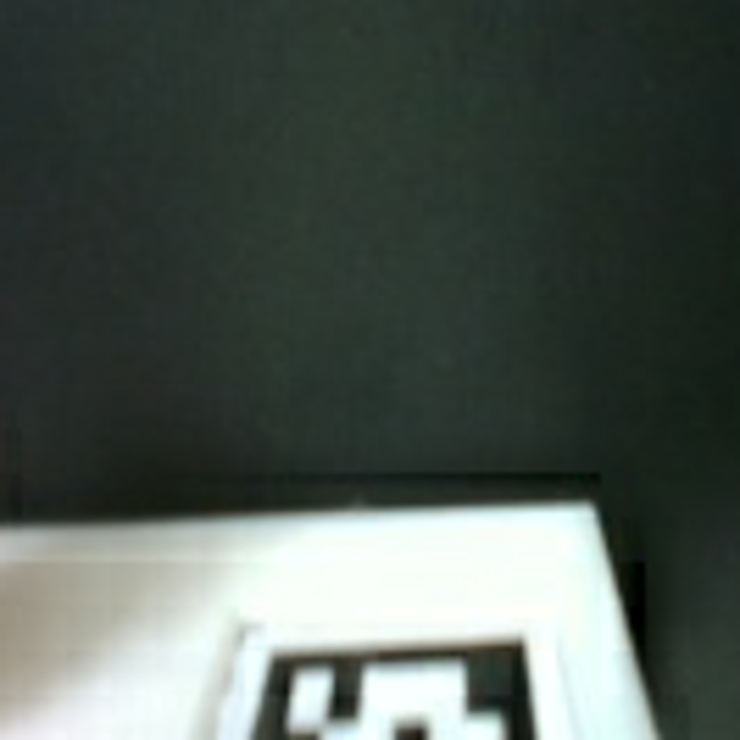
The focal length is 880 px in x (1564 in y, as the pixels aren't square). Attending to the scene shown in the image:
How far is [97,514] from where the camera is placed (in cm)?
9.6

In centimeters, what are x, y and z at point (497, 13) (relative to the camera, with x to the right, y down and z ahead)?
(1.3, -2.0, 8.5)

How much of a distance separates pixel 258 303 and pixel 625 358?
0.039 metres

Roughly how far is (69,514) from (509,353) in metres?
0.047

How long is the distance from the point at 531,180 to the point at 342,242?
0.067 ft

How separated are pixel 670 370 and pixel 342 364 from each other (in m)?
0.035

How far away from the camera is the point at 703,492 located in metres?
0.090

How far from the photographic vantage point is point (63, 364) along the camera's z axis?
95 millimetres

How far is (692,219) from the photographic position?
86 mm

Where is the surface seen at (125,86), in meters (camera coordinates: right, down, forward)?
(-0.024, -0.016, 0.092)

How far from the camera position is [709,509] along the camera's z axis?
0.090 metres

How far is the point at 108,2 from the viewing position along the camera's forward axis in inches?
3.57

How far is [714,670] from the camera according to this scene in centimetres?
9.3

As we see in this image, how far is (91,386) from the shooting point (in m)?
0.095

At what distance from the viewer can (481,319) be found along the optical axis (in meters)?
0.090

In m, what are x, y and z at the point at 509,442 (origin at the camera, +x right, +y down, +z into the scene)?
(0.015, 0.004, 0.091)

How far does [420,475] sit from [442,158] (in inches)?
0.75

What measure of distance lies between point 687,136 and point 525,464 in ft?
0.082
